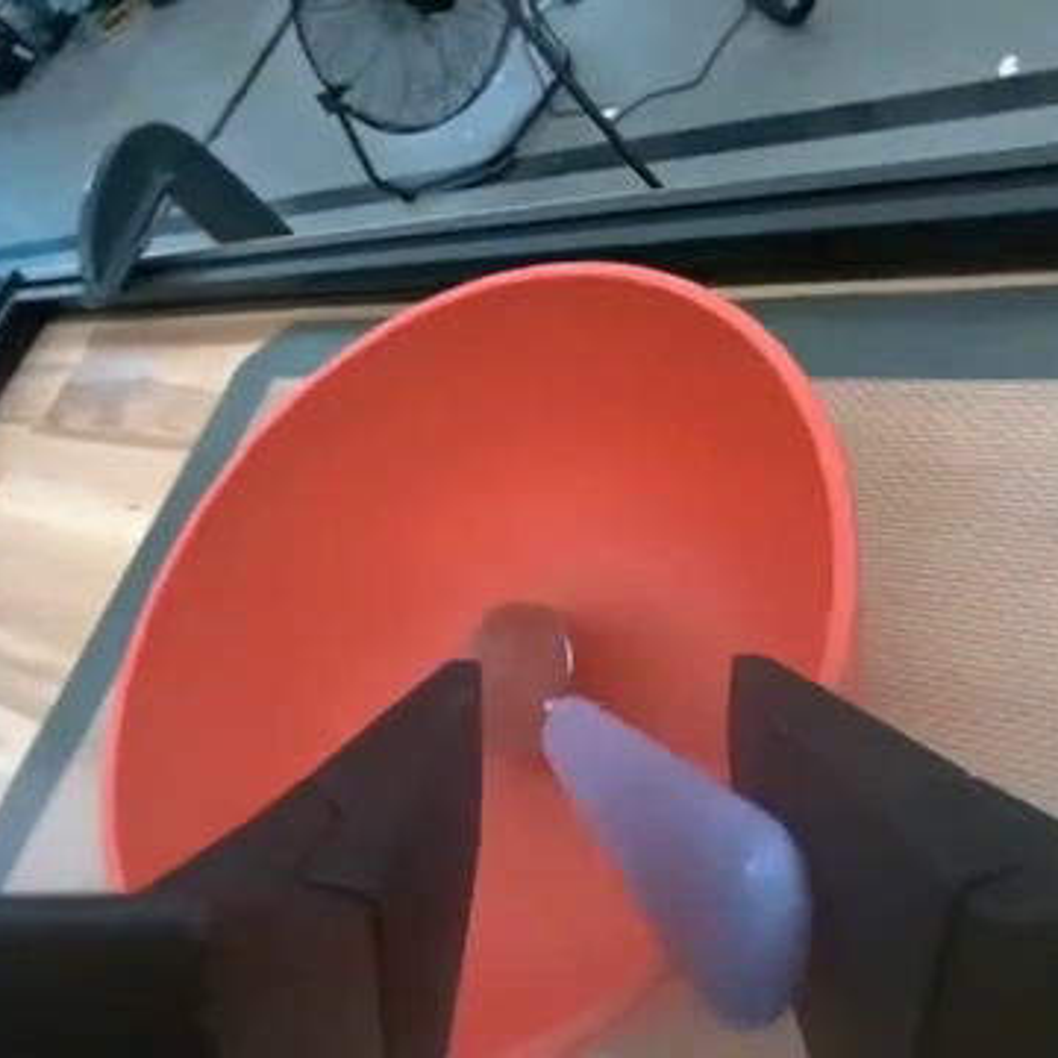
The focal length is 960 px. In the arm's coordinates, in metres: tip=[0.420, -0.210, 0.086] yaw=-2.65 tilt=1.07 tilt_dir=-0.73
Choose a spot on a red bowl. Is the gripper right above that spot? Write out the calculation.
Red bowl: pixel (474, 559)
Going straight down, the gripper lands at: (851, 887)
Gap right in the image ≈ -0.067 m
Gap up in the image ≈ 0.080 m
Image right, in the arm's axes = (cos(yaw), sin(yaw)) = (cos(-2.65), sin(-2.65)) = (-0.882, -0.472)
Image up, in the arm's axes = (-sin(yaw), cos(yaw)) = (0.472, -0.882)
Move = gap right · image right + gap up · image up = -0.067 · (-0.882, -0.472) + 0.080 · (0.472, -0.882) = (0.097, -0.039) m
Target = tip + move = (0.420, -0.210) + (0.097, -0.039) = (0.517, -0.249) m
Distance to move = √(0.097² + (-0.039)²) = 0.105 m
Lined up (within 0.02 m)? 0.105 ≥ 0.02, so no
